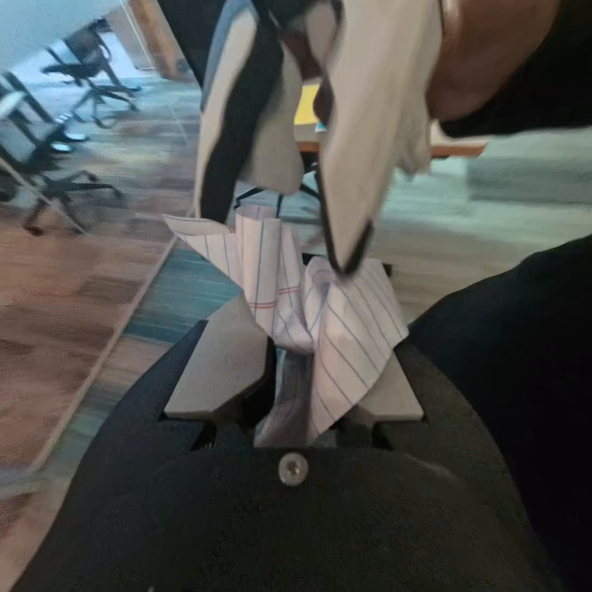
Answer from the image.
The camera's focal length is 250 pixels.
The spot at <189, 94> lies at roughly 2.72 m from the camera.
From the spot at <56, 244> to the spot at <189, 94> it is 2.15 m.
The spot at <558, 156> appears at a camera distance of 1.62 m.
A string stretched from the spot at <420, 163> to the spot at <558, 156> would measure 2.42 m.
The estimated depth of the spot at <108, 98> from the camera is 2.90 m.
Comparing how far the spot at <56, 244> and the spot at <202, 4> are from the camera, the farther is the spot at <56, 244>.
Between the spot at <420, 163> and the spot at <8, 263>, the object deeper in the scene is the spot at <8, 263>.
